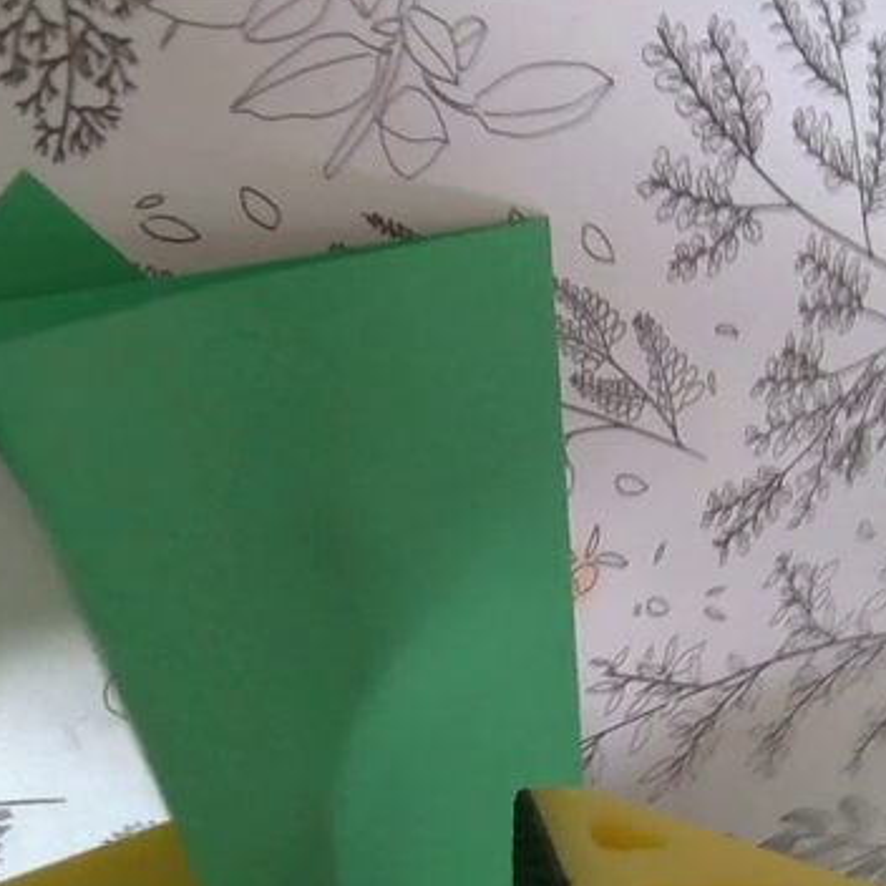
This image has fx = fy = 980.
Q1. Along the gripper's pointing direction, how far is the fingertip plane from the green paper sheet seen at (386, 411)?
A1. 0.029m

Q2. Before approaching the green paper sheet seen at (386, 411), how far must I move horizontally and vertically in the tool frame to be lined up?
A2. 0.003m left, then 0.031m up

